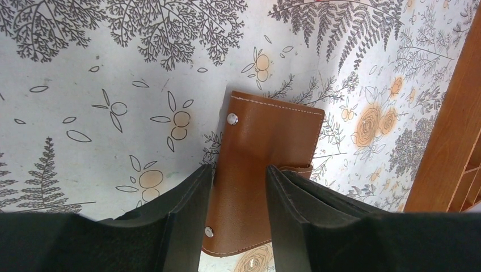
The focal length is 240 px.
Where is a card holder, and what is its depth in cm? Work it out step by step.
Location: (273, 127)
Opposite edges: (246, 250), (278, 101)
Size in the image = sqrt((278 - 246)^2 + (250 - 101)^2) = 152 px
Real size: about 10.4 cm
Depth = focal length * real size / size in the image = 240 * 10.4 / 152 = 16.4 cm
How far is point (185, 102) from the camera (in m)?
0.131
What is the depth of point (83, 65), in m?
0.101
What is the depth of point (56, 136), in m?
0.103
